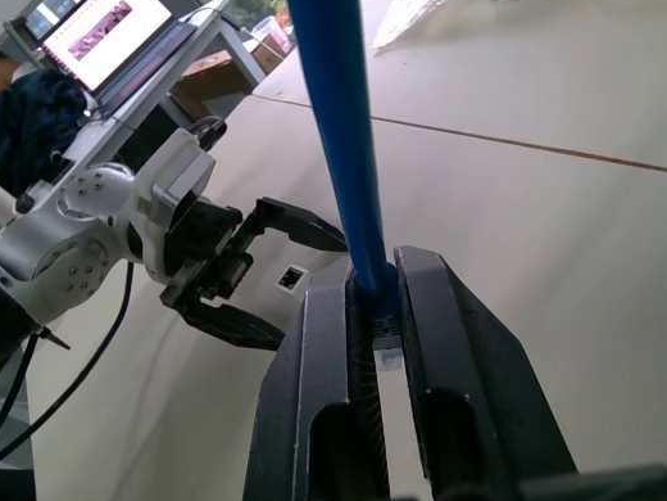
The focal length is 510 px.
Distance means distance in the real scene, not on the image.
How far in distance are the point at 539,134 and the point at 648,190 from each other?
7.9cm

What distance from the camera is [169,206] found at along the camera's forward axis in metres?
0.28

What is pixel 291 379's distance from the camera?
0.227ft

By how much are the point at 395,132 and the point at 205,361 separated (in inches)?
8.60

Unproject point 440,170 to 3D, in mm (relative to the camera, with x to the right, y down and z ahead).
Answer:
(67, -51, 318)

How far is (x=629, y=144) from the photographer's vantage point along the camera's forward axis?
0.812ft

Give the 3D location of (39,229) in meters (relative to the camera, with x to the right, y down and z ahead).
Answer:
(-0.188, -0.014, 0.322)

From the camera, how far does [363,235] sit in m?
0.07

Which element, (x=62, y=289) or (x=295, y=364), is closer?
(x=295, y=364)

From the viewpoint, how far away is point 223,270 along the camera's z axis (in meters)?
0.32

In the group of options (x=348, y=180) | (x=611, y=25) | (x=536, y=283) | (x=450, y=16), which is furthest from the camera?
(x=450, y=16)

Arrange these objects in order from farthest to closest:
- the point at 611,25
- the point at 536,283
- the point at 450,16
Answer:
the point at 450,16, the point at 611,25, the point at 536,283

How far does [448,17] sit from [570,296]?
33.7cm

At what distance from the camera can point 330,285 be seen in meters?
0.09

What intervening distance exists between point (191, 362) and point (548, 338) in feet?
0.85

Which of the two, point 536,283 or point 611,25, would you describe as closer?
point 536,283

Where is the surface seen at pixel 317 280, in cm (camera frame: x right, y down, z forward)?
(-0.3, 0.5, 8.9)

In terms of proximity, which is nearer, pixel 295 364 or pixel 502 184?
pixel 295 364

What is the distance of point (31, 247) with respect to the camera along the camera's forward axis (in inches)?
12.49

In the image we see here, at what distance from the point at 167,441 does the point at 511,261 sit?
24.6cm

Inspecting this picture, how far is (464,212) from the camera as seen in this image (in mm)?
281

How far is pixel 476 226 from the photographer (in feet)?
0.88
